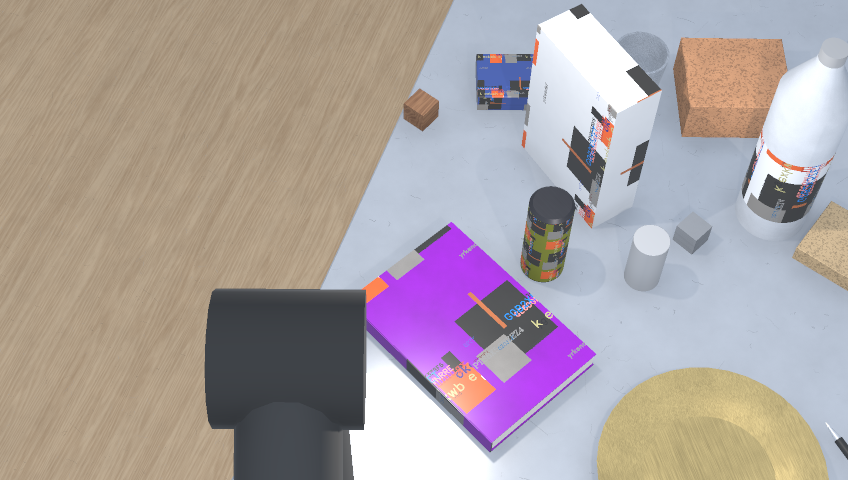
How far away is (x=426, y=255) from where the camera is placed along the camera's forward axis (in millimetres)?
1703

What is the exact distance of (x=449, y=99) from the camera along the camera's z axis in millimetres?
1868

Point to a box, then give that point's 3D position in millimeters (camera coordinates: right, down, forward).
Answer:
(726, 85), at (386, -197, 1809)

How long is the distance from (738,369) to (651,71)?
411 millimetres

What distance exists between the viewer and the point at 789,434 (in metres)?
1.597

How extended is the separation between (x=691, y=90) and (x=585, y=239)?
0.792ft

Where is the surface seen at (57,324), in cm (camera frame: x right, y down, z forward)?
(-70.2, 16.2, 271.6)

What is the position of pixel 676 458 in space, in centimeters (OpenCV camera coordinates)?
(28.3, 24.5, 158.9)

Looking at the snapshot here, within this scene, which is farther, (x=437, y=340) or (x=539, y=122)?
(x=539, y=122)

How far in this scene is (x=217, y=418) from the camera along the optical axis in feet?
2.556

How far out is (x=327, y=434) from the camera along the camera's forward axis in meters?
0.778

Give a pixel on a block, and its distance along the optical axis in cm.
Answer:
(421, 109), 181.7 cm

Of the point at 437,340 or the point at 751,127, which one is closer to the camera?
the point at 437,340

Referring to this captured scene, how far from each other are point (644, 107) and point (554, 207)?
0.151 metres

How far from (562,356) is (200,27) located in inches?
68.76

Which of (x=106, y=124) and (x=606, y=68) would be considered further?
(x=106, y=124)

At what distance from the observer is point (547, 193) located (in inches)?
63.97

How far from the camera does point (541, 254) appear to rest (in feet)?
5.451

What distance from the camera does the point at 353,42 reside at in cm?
312.1
